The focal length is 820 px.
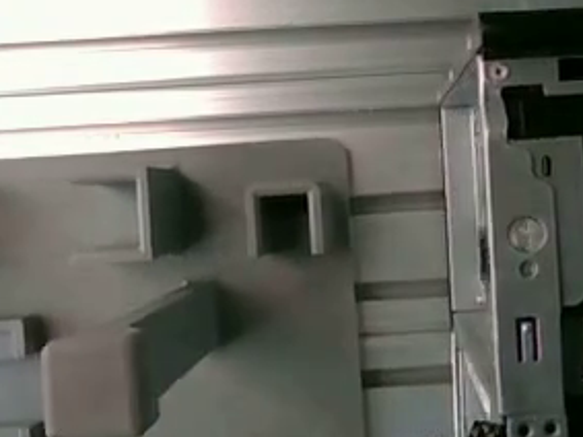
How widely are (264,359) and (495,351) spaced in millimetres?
185

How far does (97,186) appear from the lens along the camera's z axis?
38.0 centimetres

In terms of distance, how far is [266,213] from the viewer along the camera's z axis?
350 millimetres

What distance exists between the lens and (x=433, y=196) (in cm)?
37.0

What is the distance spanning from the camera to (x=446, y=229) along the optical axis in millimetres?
369

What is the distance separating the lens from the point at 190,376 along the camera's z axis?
0.38 meters

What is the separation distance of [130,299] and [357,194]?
0.366ft

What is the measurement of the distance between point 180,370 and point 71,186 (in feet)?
0.39

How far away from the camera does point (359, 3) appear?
370 mm

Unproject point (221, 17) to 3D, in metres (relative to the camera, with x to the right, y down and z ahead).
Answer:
(-0.032, -0.093, 0.379)

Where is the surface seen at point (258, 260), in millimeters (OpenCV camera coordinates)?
(-14, 18, 375)

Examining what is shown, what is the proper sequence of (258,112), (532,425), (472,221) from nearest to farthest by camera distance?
(532,425) → (472,221) → (258,112)

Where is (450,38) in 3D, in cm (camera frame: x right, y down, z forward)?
(7.3, -8.3, 36.6)

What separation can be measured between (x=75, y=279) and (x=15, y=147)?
2.66 inches

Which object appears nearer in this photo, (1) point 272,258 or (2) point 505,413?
(2) point 505,413

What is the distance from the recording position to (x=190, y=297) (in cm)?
34.3

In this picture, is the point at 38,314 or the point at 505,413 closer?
the point at 505,413

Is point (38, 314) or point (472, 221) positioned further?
point (38, 314)

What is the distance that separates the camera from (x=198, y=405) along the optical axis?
0.38 metres

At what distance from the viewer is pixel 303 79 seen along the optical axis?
37.5cm

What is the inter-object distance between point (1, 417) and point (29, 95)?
14.5cm

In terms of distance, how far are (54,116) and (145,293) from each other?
92 mm

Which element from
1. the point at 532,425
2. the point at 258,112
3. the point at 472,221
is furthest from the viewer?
the point at 258,112
